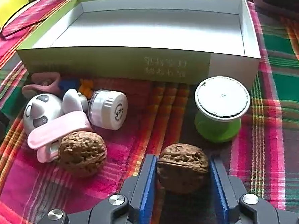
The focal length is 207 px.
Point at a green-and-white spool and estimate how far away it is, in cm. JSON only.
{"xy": [221, 108], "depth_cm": 11.8}
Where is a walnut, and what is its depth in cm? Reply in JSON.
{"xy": [182, 168], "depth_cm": 10.5}
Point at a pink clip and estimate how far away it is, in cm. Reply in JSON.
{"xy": [58, 134], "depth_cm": 11.7}
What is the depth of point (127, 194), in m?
0.083
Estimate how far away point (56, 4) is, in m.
0.331
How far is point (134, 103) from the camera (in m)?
0.160
